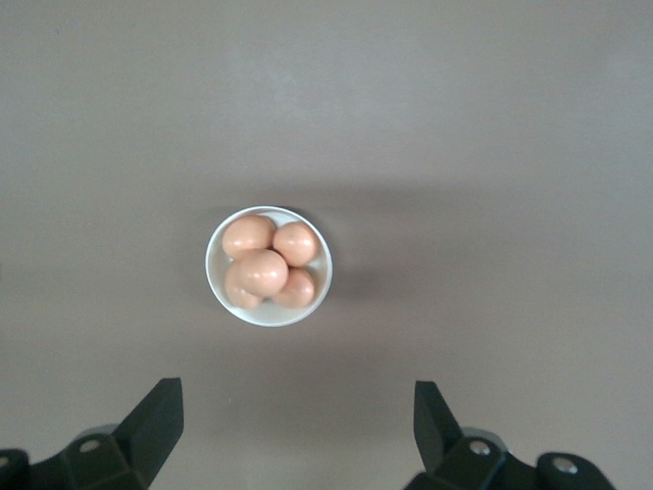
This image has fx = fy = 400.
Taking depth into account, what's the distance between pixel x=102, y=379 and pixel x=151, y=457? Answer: 408 millimeters
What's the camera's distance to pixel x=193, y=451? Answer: 485 millimeters
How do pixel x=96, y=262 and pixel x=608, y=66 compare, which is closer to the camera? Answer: pixel x=608, y=66
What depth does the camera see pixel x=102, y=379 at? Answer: 460 millimeters
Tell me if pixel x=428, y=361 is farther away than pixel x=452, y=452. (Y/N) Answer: Y
